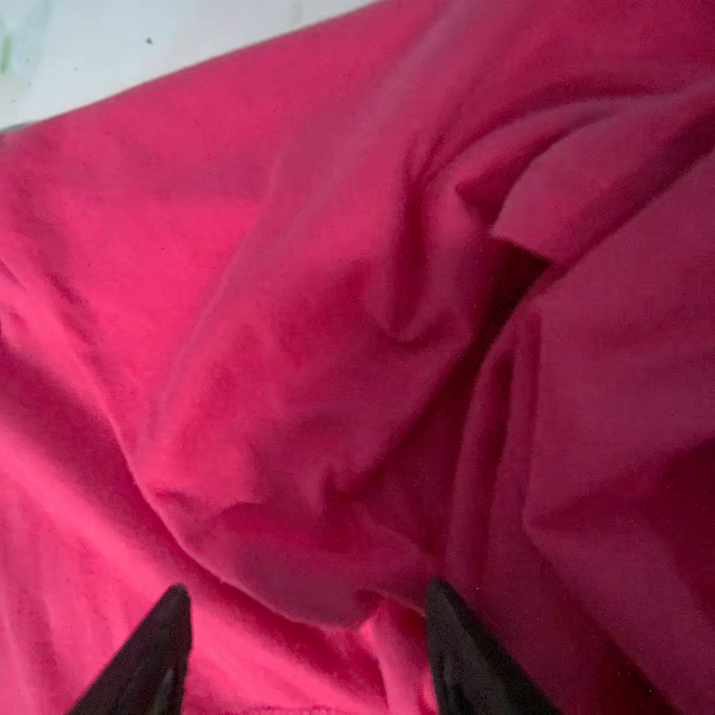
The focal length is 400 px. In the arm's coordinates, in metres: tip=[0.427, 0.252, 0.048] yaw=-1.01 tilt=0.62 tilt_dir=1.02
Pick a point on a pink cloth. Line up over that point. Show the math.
Pink cloth: at (413, 299)
Spot straight below the gripper: (312, 576)
Offset right in the picture ≈ 0.028 m
Offset up in the picture ≈ 0.070 m
Picture right, in the arm's axes = (cos(yaw), sin(yaw)) = (cos(-1.01), sin(-1.01)) = (0.532, -0.847)
Picture up, in the arm's axes = (-sin(yaw), cos(yaw)) = (0.847, 0.532)
Move = offset right × picture right + offset up × picture up = 0.028 × (0.532, -0.847) + 0.070 × (0.847, 0.532) = (0.074, 0.014) m
New position = tip + move = (0.427, 0.252) + (0.074, 0.014) = (0.501, 0.266) m
Distance to move = √(0.074² + 0.014²) = 0.075 m
Lined up before moving (within 0.02 m)? 0.075 ≥ 0.02, so no
